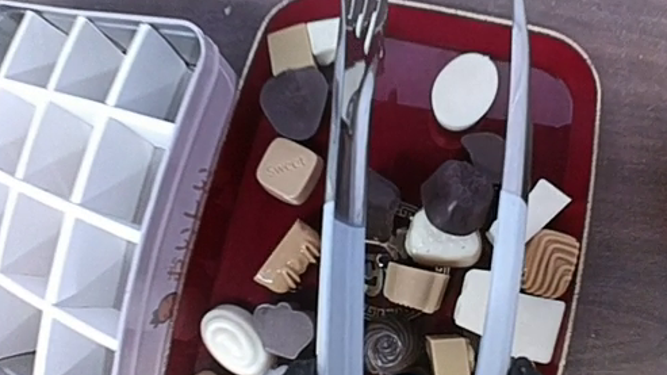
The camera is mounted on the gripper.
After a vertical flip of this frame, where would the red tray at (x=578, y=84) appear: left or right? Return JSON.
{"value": "right"}

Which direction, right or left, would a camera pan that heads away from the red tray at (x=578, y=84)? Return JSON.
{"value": "left"}

